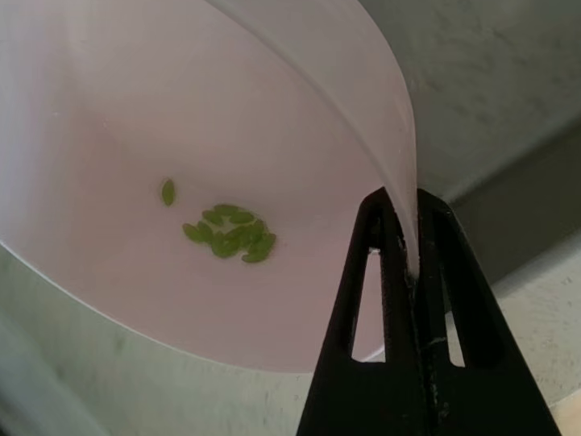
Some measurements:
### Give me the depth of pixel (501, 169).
Pixel (501, 169) appears at a camera distance of 34.4 centimetres.

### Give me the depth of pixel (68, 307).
Pixel (68, 307) appears at a camera distance of 41.7 centimetres.

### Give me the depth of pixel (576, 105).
Pixel (576, 105) appears at a camera distance of 32.4 centimetres.

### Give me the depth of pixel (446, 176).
Pixel (446, 176) appears at a camera distance of 35.2 centimetres.

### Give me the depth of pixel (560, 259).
Pixel (560, 259) appears at a camera distance of 33.6 centimetres.

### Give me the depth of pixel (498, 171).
Pixel (498, 171) appears at a camera distance of 34.4 centimetres.

